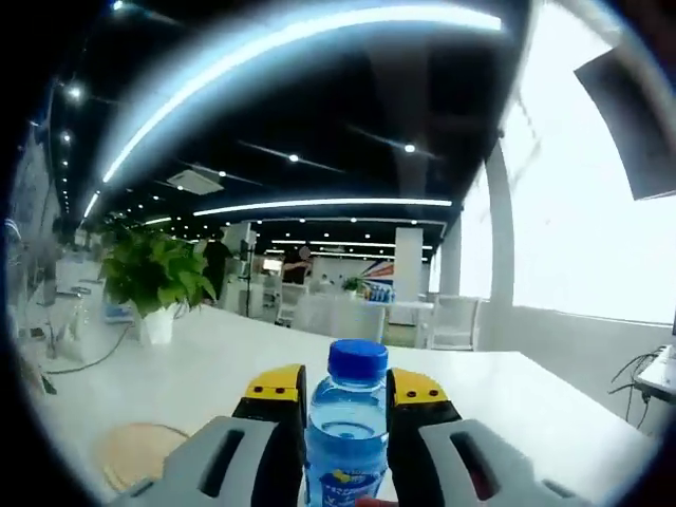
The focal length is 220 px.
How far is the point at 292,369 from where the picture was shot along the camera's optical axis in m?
0.095

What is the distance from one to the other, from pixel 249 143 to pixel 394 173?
86.25 inches

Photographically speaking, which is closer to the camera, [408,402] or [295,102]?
[408,402]

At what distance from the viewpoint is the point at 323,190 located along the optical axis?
3.828 metres

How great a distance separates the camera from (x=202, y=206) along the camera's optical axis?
13.981 ft

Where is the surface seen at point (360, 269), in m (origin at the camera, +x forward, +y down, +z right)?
(4.935, 0.229, 0.309)

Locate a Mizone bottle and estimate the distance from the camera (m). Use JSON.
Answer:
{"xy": [343, 433], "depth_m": 0.110}

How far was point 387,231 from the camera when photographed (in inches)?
198.54

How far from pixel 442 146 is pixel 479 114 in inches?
28.61

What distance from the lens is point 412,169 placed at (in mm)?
3052

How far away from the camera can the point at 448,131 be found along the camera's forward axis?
2217mm

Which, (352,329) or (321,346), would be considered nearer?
(321,346)

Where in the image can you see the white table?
[549, 423]

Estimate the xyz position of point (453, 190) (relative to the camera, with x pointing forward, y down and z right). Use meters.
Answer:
(3.404, -1.182, 1.833)

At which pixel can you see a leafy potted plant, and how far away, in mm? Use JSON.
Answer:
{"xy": [156, 280], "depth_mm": 399}

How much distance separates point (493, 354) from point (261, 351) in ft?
2.833

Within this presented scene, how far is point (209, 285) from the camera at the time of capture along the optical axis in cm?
55.5

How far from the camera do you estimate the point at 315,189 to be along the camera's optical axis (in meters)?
3.795

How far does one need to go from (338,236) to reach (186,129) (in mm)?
3916

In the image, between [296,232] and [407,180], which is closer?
[407,180]
